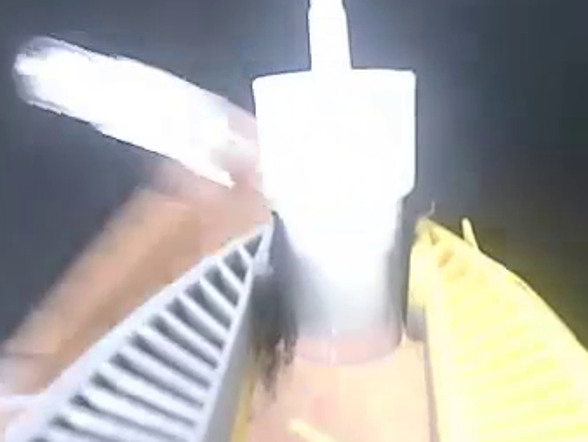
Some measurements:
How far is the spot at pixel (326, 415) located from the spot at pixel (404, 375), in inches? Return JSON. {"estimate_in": 1.4}
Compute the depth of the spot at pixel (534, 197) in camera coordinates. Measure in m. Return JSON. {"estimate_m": 0.327}
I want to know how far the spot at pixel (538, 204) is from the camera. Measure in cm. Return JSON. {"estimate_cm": 32.5}
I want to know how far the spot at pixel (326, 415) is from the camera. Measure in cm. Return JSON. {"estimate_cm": 32.1}
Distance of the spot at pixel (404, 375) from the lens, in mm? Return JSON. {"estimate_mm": 317}
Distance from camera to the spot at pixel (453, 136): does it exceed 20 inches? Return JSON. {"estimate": false}
